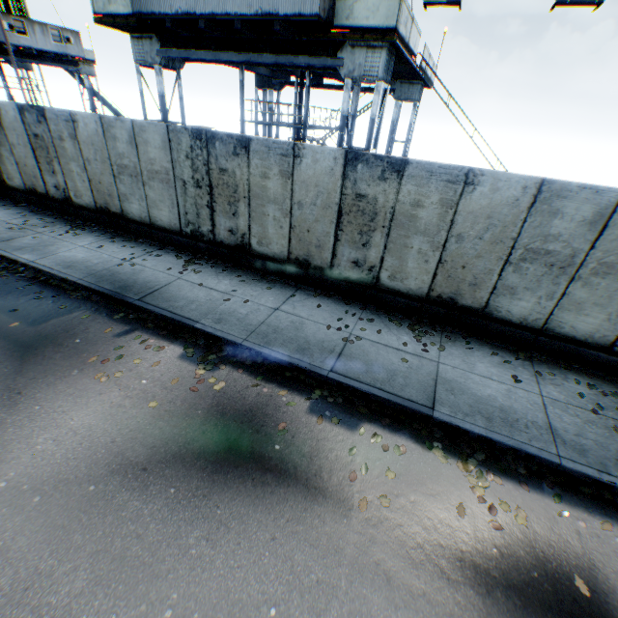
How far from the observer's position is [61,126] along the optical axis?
31.2ft

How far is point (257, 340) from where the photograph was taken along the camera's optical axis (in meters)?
6.34

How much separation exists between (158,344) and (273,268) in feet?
12.1

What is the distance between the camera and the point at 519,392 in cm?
577

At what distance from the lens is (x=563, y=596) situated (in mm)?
3406

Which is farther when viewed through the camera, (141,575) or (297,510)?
(297,510)

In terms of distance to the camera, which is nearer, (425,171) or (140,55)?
(425,171)

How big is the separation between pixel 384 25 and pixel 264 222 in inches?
275

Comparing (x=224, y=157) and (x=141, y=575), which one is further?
(x=224, y=157)

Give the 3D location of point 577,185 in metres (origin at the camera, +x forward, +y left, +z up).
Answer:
(5.34, -4.65, 2.13)

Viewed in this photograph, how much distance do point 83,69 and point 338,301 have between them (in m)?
37.9

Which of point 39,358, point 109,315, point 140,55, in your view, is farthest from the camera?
point 140,55

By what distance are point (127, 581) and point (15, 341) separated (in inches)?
204

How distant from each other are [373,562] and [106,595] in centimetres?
278

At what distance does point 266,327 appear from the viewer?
6.74 metres

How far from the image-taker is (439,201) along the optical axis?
20.7 feet

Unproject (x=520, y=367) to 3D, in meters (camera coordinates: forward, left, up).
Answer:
(6.40, -4.39, -1.21)

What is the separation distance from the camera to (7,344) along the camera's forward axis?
231 inches

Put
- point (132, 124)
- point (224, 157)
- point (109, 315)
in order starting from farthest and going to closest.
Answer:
point (132, 124)
point (224, 157)
point (109, 315)

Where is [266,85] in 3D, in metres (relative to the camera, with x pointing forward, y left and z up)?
(19.92, 2.77, 14.41)

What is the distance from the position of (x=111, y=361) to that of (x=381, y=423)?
5001mm

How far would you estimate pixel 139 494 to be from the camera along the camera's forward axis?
387 centimetres

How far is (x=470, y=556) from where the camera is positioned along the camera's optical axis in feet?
12.0
